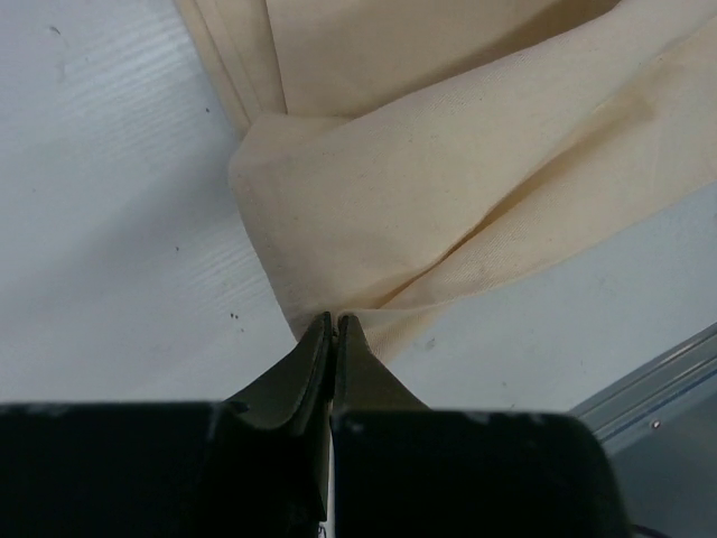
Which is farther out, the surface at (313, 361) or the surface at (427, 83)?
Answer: surface at (427, 83)
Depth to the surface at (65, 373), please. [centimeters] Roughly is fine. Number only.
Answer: 25
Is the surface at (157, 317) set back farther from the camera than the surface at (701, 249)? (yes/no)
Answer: no
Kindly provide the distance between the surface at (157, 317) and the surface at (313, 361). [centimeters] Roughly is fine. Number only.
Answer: 18
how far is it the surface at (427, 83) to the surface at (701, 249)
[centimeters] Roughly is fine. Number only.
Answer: 27
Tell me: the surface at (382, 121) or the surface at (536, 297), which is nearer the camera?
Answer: surface at (382, 121)
